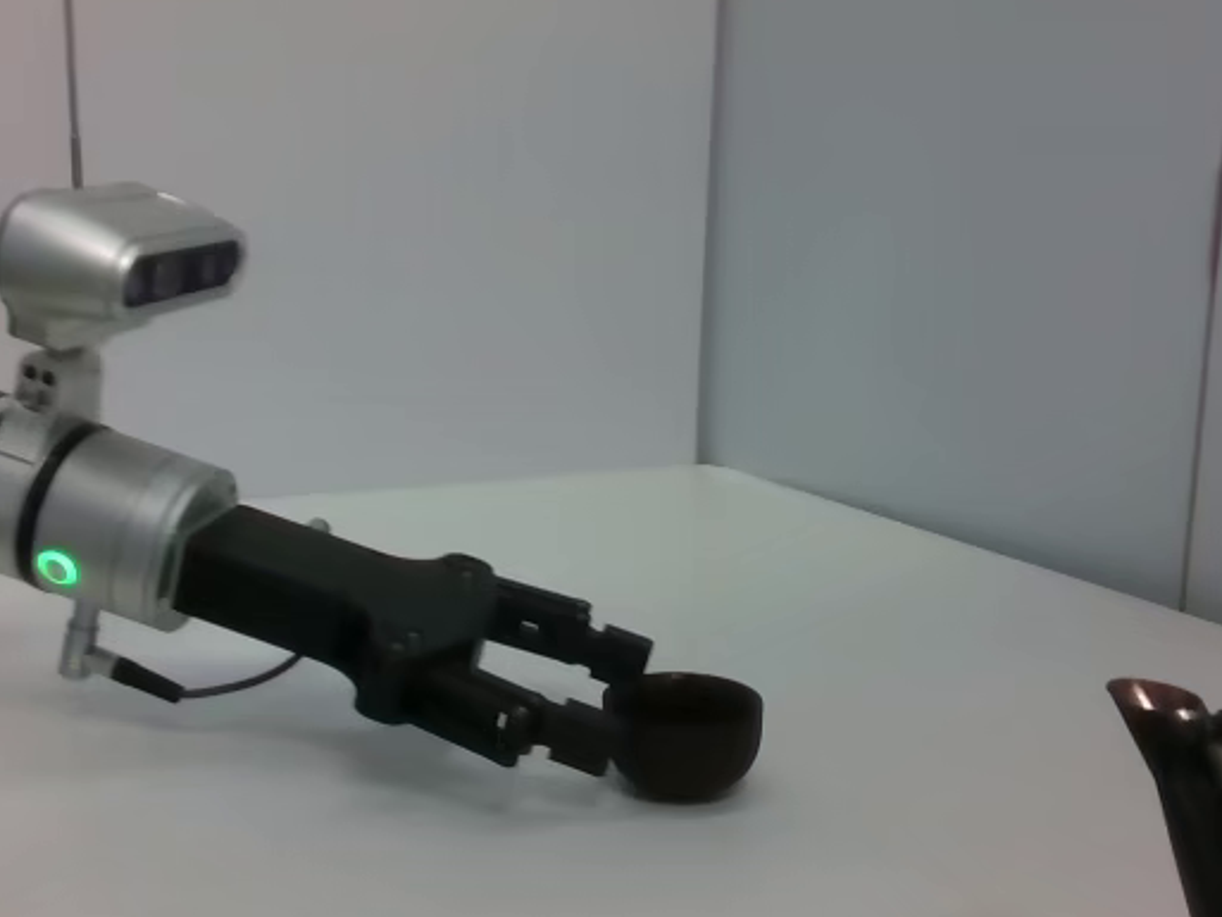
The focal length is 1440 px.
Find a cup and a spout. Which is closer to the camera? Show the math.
Cup: at (687, 737), depth ≈ 43.8 cm
Spout: at (1213, 796), depth ≈ 27.8 cm
Compare the depths: 27.8 < 43.8
Closer: spout
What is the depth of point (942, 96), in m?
0.772
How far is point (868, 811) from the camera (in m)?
0.446
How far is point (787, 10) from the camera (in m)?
0.865
